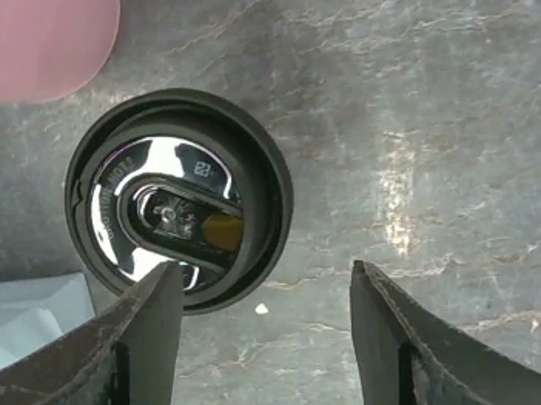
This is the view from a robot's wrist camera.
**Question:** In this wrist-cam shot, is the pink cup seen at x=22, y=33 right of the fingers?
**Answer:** No

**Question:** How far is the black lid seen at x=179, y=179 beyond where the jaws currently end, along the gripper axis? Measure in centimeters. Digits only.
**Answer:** 6.3

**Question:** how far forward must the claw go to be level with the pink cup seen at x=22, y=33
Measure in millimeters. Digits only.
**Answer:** 116

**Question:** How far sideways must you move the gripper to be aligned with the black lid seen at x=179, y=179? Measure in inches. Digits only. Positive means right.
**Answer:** -1.3

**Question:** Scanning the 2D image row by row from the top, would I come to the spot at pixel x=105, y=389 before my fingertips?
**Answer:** No

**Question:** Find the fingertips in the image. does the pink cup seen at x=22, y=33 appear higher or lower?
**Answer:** Higher

